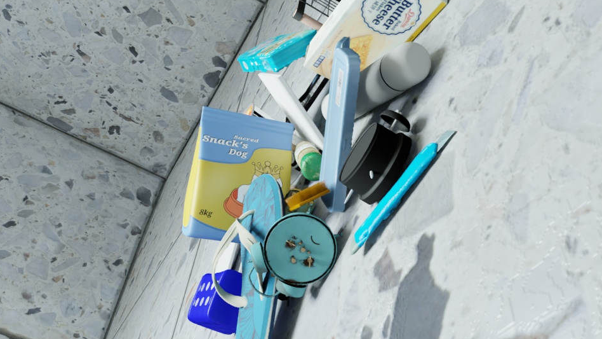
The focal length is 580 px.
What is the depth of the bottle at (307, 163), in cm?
91.8
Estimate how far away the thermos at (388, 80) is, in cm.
78.1
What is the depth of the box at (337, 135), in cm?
75.3
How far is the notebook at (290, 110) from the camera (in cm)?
96.7
